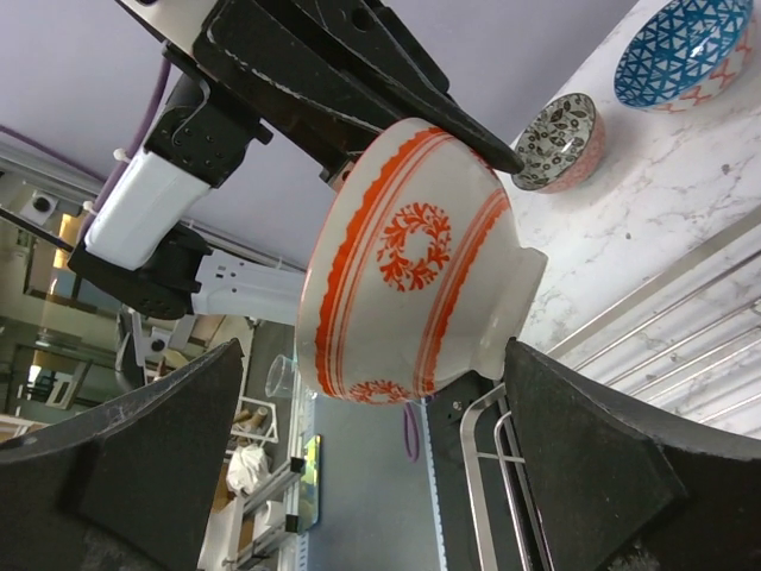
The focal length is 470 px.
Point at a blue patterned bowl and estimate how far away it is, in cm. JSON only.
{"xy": [693, 46], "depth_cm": 44.3}
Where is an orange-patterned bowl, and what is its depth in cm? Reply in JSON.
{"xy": [421, 286], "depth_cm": 13.6}
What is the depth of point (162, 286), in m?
0.475
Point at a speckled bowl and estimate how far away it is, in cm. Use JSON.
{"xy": [561, 148], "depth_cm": 55.9}
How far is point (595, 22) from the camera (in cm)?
63.4
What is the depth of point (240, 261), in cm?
52.6
